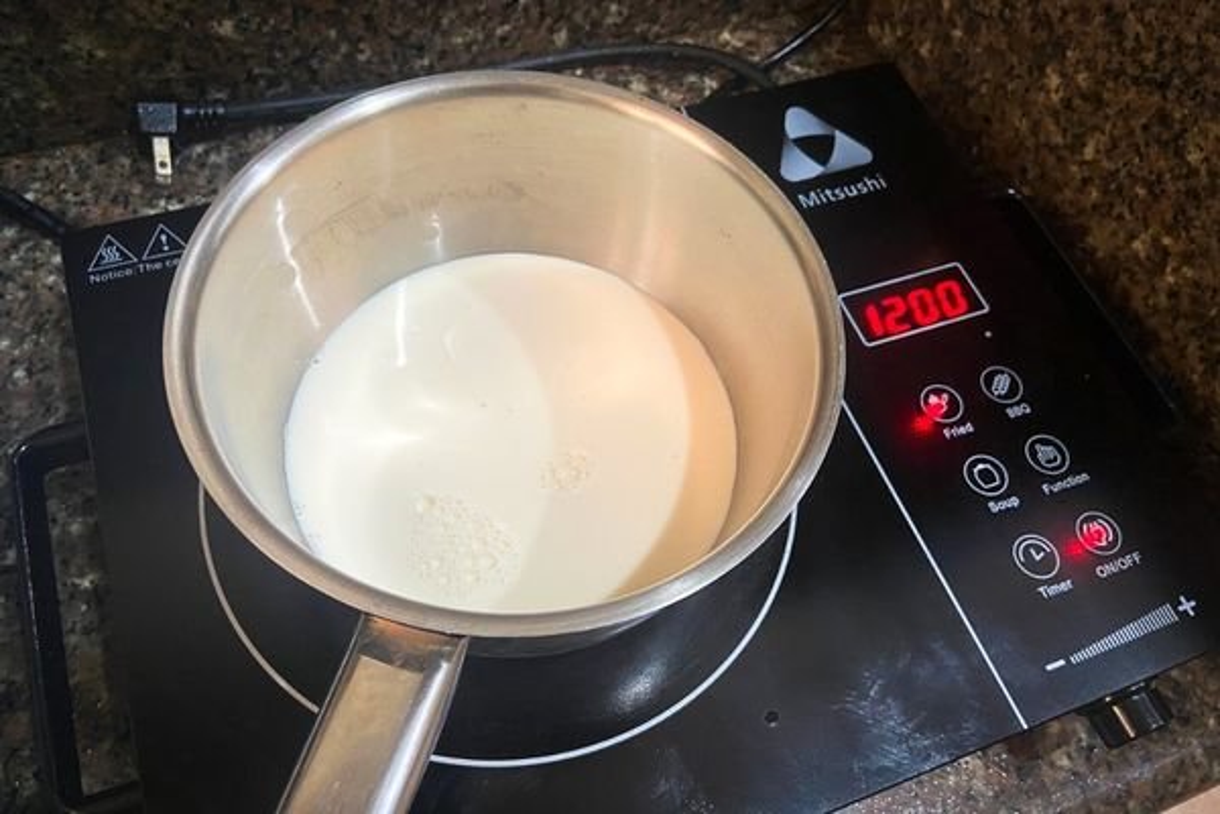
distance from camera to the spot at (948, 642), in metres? 0.616
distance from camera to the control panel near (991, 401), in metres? 0.664
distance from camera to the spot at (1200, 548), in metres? 0.641
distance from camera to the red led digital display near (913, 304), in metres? 0.685
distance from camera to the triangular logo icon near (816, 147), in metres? 0.720
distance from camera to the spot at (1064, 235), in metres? 0.711
